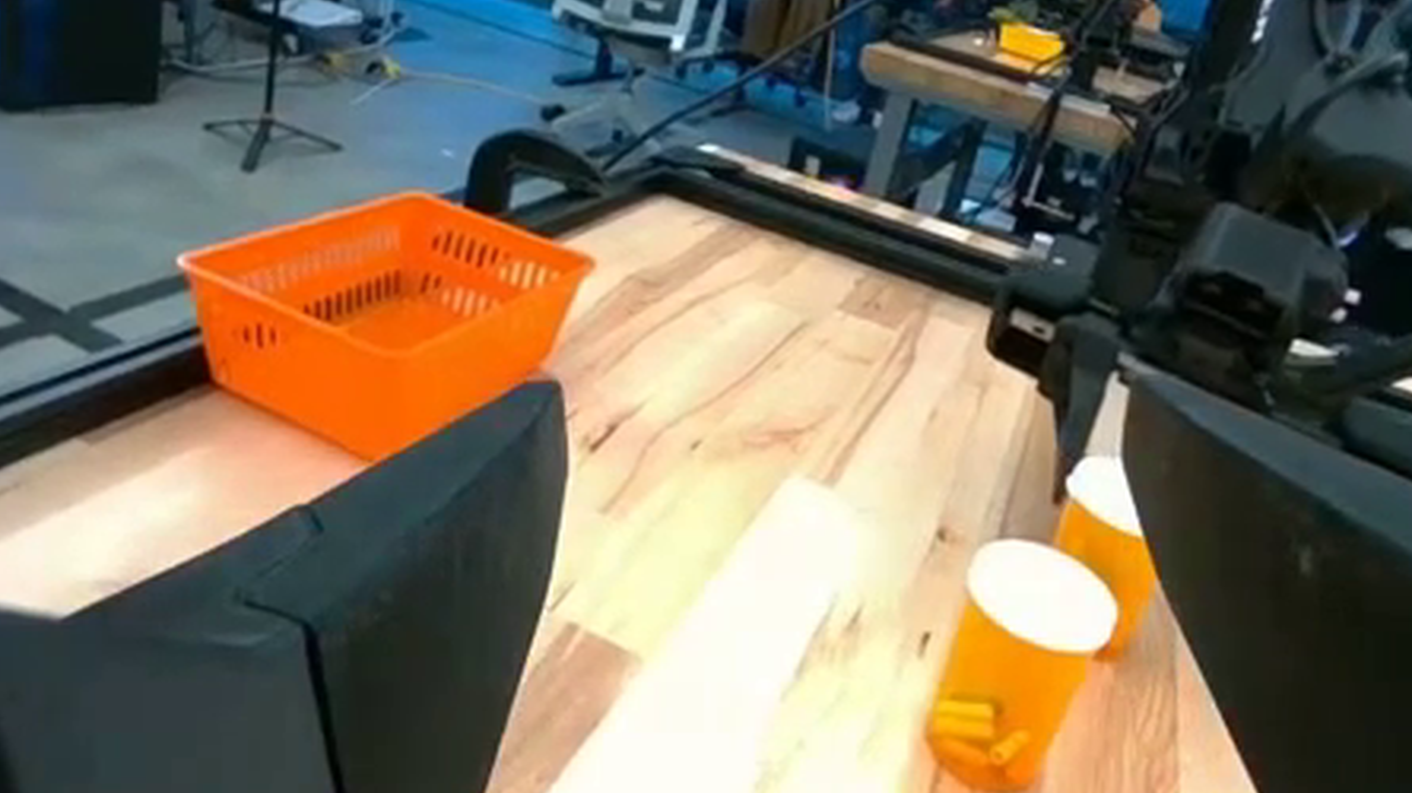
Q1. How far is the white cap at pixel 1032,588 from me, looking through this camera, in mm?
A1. 316 mm

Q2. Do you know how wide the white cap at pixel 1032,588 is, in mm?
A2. 45 mm

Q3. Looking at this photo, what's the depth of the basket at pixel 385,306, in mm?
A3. 508 mm

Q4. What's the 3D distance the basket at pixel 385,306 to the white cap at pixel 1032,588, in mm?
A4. 340 mm

